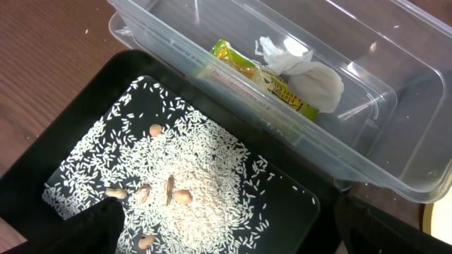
Shift the hand to face the black tray at pixel <25, 212>: how much over and up or down?

Move 19.1 centimeters left and 9.4 centimeters down.

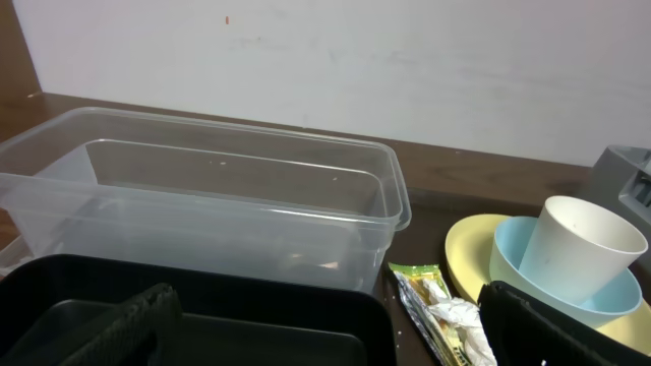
Shift the hand to face the bowl at pixel <615, 300>: how much over and up or down?

Move 24.2 centimeters right and 13.6 centimeters down.

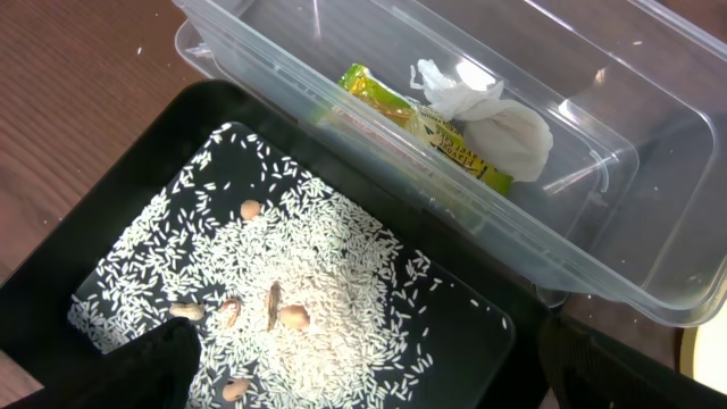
Shift the hand to face the black tray at pixel <41, 341>: how much over and up or down?

Move 19.1 centimeters left and 9.4 centimeters down.

